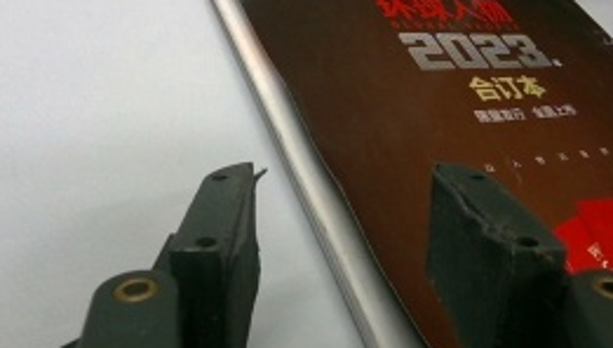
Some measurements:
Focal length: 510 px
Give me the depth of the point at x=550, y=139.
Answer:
Approx. 7.9 in.
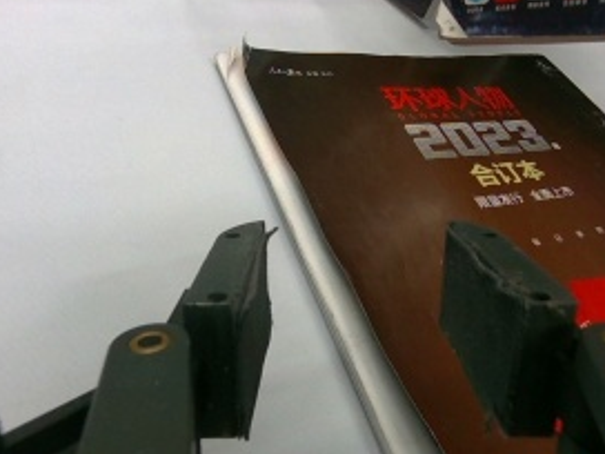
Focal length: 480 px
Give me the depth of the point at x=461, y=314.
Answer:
Approx. 3.6 in.
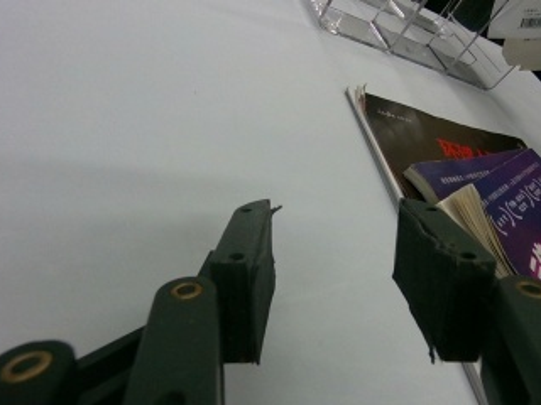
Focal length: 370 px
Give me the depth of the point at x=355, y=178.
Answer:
Approx. 7.9 in.
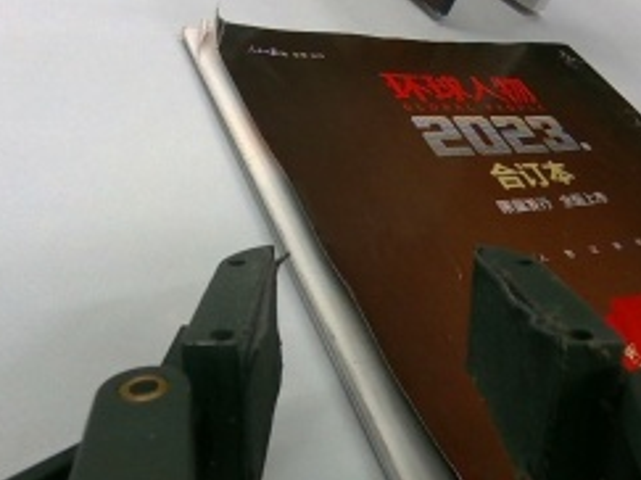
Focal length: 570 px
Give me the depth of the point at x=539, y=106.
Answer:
Approx. 10.2 in.
